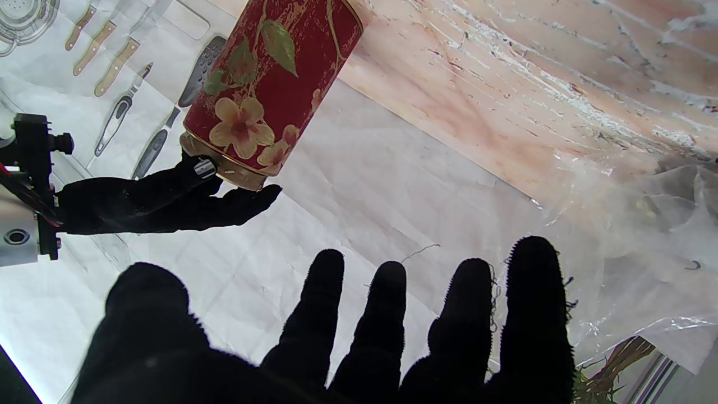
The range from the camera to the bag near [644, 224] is 6.5 in.
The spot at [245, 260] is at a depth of 23.3 in.
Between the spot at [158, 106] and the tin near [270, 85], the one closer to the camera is the tin near [270, 85].
